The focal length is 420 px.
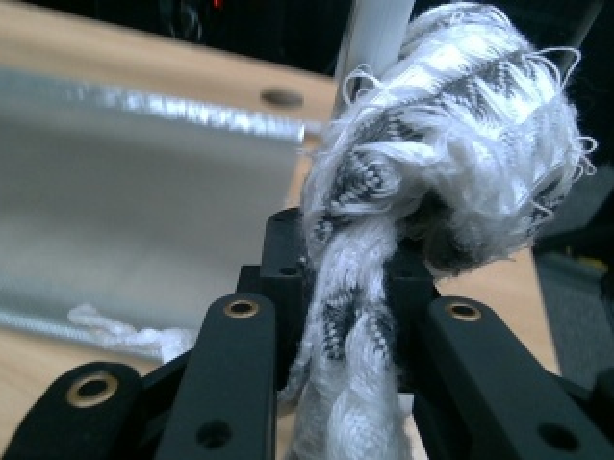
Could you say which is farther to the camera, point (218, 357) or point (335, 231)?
point (335, 231)

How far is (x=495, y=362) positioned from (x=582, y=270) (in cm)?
147.9

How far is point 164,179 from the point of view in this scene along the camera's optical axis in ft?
1.052

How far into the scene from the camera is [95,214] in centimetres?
28.1

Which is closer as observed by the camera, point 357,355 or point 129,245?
point 357,355

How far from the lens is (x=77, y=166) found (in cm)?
31.7

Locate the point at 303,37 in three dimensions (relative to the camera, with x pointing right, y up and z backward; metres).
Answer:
(-0.016, 0.762, -1.653)

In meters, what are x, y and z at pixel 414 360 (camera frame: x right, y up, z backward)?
(0.021, -0.025, -0.082)

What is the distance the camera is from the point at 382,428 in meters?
0.072

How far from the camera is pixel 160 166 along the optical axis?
333mm

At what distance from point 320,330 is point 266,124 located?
35.6cm

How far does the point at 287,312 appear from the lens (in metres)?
0.083

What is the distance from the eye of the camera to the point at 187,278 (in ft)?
0.826

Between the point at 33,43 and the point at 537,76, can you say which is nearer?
the point at 537,76

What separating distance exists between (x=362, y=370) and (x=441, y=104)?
5.6 cm

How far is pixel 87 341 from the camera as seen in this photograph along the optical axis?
8.28 inches
